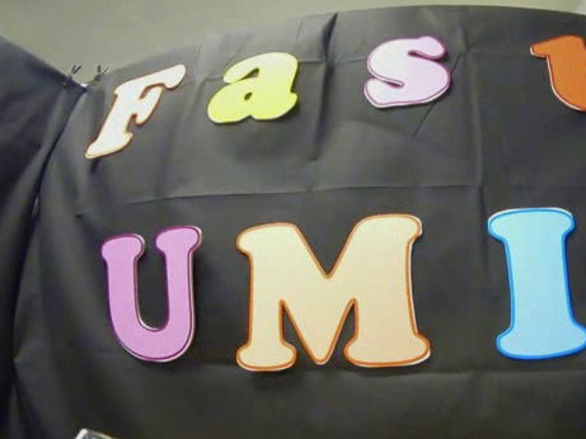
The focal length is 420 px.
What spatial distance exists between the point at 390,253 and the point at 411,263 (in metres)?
0.04

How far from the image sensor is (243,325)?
79.5 centimetres

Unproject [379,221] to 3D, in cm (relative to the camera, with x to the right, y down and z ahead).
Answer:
(16.7, 0.3, 78.7)

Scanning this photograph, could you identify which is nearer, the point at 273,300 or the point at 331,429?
the point at 331,429

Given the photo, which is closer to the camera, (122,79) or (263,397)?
(263,397)

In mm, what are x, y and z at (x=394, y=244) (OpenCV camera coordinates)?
(192, 52, 760)

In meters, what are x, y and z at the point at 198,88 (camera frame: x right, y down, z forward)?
(-0.288, -0.425, 1.095)

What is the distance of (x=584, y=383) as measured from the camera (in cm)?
51.9

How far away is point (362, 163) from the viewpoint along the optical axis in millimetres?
845

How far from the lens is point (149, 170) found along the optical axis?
1025 millimetres

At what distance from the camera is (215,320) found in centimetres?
81.9

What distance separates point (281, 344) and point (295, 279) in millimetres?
144

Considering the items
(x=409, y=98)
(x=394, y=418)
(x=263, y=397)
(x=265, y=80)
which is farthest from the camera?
(x=265, y=80)

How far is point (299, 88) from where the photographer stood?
3.197 feet

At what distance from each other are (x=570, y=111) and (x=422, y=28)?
1.487ft

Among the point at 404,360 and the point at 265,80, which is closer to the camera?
the point at 404,360

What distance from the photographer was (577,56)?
757 millimetres

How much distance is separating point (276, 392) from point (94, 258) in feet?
2.07

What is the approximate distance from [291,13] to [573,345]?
1270mm

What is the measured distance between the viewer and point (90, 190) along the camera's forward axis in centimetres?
108.3

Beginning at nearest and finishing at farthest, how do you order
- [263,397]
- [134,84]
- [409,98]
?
[263,397], [409,98], [134,84]

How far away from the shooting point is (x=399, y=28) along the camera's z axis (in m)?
0.96

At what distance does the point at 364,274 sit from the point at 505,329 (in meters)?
0.29
